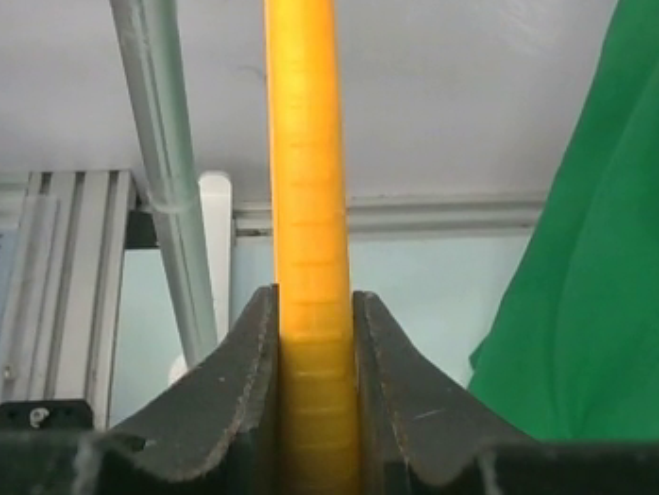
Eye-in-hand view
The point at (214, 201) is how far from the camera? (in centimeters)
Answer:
62.6 cm.
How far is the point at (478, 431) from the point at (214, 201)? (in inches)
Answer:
22.2 in.
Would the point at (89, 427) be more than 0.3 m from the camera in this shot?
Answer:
Yes.
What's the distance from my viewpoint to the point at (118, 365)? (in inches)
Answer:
22.4 in.
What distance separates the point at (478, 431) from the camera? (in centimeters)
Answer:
7.8 cm.
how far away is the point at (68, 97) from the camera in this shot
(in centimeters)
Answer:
57.9 cm.
